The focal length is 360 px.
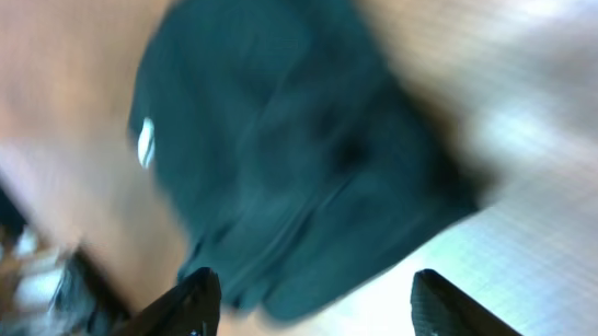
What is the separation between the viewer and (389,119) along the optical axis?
0.517ft

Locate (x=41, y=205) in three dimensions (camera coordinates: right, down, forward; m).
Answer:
(-0.355, 0.051, 0.503)

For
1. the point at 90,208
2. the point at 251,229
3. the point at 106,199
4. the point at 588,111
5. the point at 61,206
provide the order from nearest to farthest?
1. the point at 588,111
2. the point at 251,229
3. the point at 106,199
4. the point at 90,208
5. the point at 61,206

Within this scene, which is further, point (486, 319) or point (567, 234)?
point (567, 234)

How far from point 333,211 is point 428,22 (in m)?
0.10

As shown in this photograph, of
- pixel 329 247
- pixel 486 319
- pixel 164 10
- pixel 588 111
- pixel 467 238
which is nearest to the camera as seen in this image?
pixel 486 319

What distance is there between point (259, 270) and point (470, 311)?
0.16m

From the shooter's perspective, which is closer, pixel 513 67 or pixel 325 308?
pixel 513 67

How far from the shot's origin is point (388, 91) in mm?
159

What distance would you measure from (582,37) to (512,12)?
2.5 centimetres

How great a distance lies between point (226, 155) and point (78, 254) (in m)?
0.33

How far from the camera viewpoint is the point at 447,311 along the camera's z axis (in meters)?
0.07

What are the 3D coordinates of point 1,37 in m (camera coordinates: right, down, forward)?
(-0.388, -0.171, 0.473)

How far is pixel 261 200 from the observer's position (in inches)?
7.93

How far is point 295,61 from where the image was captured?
173 millimetres

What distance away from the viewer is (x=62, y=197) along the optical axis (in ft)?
1.46

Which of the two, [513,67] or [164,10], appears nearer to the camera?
[513,67]

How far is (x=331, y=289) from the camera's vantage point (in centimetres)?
19.0

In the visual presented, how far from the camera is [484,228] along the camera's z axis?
149 millimetres

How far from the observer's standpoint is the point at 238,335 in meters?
0.28

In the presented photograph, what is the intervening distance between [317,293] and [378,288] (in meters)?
0.03

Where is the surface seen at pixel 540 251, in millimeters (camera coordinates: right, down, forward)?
(97, 33, 138)

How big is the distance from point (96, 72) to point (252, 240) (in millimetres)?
239
